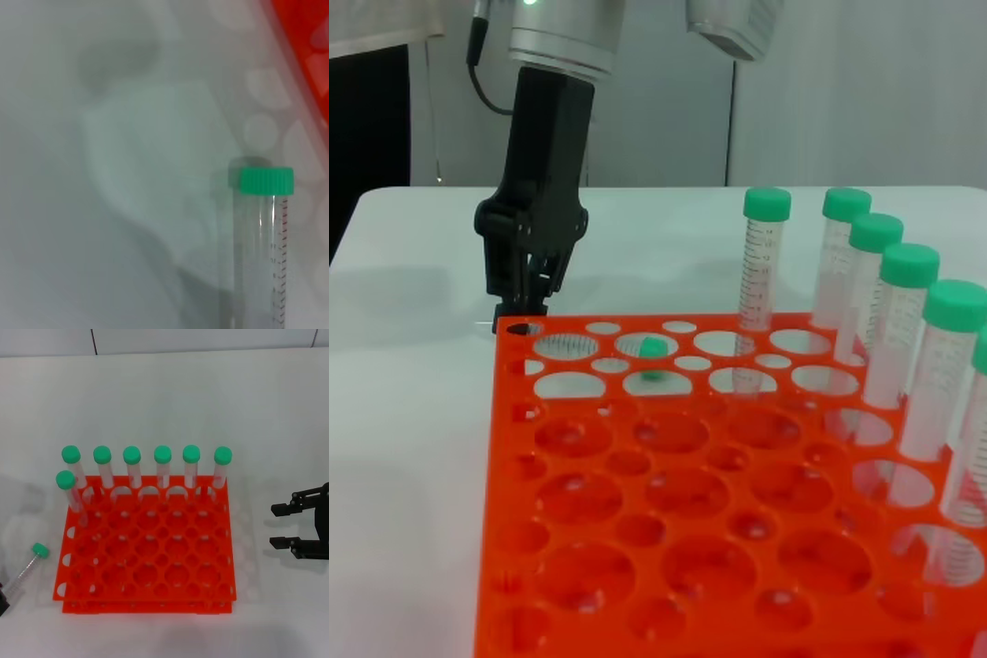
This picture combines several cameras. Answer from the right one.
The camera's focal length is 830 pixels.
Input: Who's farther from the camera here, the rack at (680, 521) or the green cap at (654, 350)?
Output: the green cap
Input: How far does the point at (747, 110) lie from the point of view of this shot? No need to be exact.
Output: 68 inches
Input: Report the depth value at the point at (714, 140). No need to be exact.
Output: 73 inches
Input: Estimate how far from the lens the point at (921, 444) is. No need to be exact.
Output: 12 inches
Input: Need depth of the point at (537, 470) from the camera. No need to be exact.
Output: 12 inches
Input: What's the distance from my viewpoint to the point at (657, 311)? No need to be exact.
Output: 22 inches
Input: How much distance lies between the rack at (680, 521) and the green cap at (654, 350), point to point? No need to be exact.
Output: 5 inches
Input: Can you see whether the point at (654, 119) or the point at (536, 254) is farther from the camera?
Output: the point at (654, 119)
